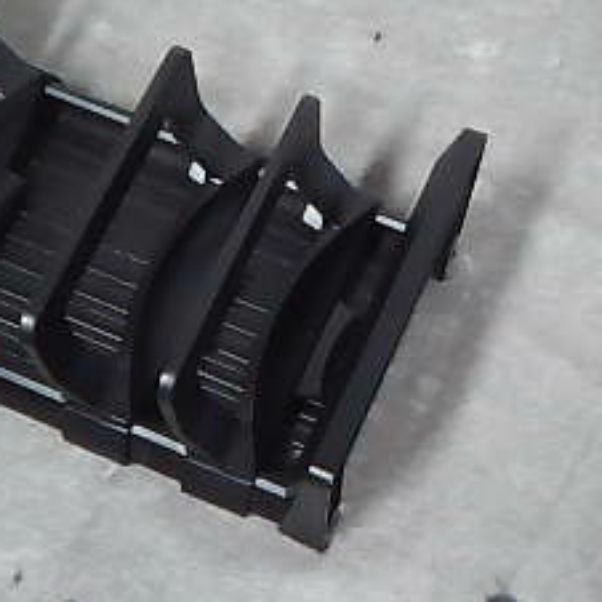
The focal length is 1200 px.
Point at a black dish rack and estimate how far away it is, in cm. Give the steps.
Position in the image: (169, 291)
Edges: (29, 412), (185, 52)
Span in the image = √((185 - 29)² + (412 - 52)²) = 392 px
Physical span ≈ 12.4 cm
Depth = focal length × physical span / span in the image = 1200 × 12.4 / 392 = 38.0 cm
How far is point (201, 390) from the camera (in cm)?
34.6
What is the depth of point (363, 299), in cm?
38.6
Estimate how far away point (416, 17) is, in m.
0.457
